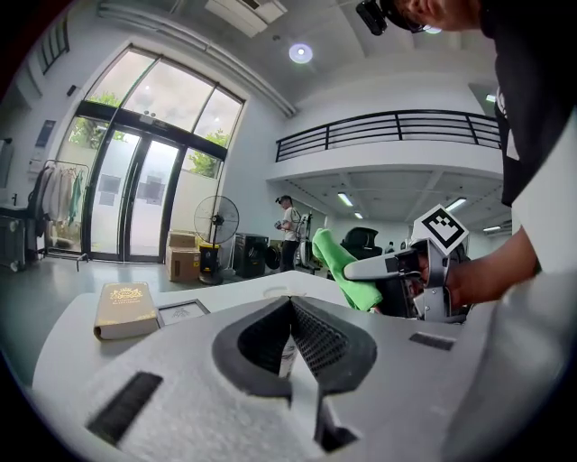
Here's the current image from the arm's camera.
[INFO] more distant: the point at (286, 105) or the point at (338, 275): The point at (286, 105).
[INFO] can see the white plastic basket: N.
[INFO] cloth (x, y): (335, 256)
